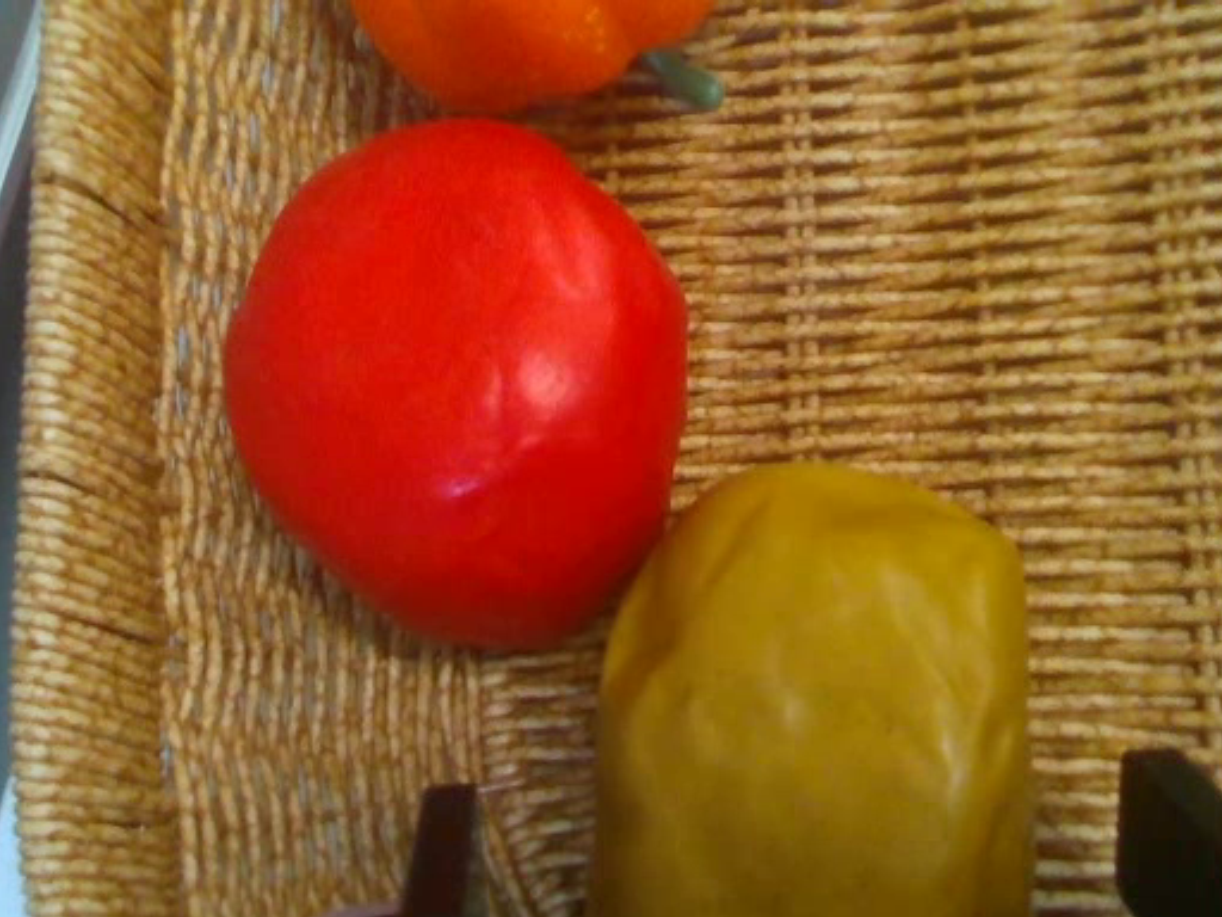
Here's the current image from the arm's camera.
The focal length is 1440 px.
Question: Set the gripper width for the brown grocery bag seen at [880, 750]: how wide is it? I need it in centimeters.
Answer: No brown grocery bag in view.

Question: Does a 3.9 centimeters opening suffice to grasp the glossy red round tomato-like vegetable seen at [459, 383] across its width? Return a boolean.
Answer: False

